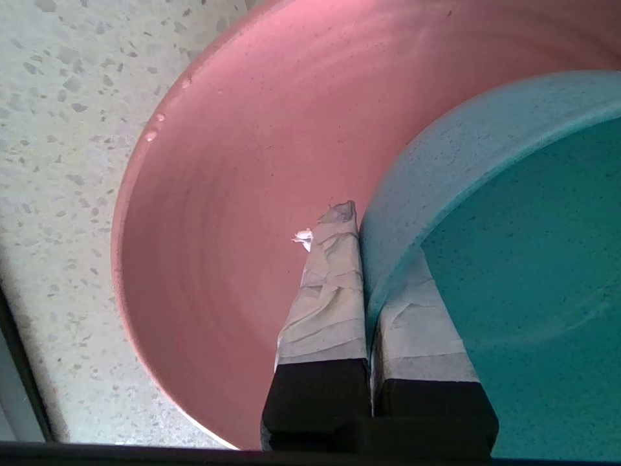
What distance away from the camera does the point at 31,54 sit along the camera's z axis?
0.13 meters

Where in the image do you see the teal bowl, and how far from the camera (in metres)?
(549,272), 0.164 metres

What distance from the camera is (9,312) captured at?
172 mm

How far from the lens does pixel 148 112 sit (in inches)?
5.36

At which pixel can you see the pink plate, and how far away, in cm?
[251, 162], 13.7 cm

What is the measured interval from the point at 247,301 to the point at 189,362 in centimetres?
3.1

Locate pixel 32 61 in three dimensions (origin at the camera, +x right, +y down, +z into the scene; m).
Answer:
(-0.084, -0.052, 0.128)

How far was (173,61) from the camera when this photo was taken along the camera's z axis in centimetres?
12.8

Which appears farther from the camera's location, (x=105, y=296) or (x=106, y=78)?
(x=105, y=296)

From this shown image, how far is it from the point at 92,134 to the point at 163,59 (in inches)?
1.40

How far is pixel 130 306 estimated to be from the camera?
14.1cm

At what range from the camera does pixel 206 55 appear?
0.381 ft

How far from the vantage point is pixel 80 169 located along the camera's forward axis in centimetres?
14.5

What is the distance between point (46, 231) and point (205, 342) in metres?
0.07

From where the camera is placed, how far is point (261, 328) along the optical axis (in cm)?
17.1

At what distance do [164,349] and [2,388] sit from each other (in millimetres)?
94

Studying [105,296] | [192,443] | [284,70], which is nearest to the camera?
[284,70]

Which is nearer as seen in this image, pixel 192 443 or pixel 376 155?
pixel 376 155

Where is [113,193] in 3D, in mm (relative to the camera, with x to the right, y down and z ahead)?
(-70, -14, 151)
